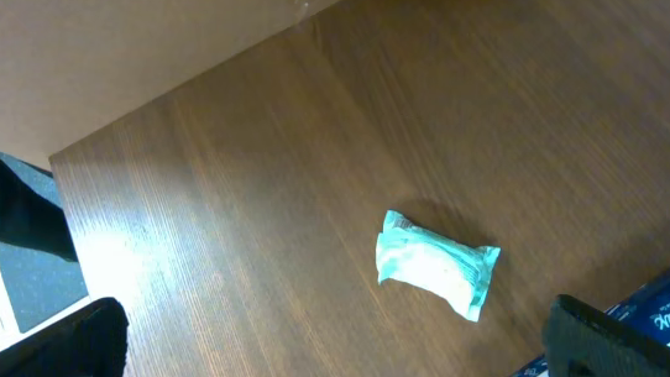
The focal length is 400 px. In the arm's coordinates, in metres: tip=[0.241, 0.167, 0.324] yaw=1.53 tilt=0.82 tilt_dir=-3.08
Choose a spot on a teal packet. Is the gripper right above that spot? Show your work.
Teal packet: pixel (422, 258)
Spot straight below the gripper: (381, 326)
Offset right in the picture ≈ 0.042 m
Offset up in the picture ≈ 0.062 m
Picture right, in the arm's axes = (cos(yaw), sin(yaw)) = (cos(1.53), sin(1.53)) = (0.041, 0.999)
Picture up, in the arm's axes = (-sin(yaw), cos(yaw)) = (-0.999, 0.041)
Move = offset right * picture right + offset up * picture up = 0.042 * (0.041, 0.999) + 0.062 * (-0.999, 0.041) = (-0.060, 0.045) m
Target = tip + move = (0.241, 0.167) + (-0.060, 0.045) = (0.181, 0.212) m
Length of the move = sqrt((-0.060)^2 + 0.045^2) = 0.075 m
Lined up (within 0.02 m)? 0.075 >= 0.02, so no
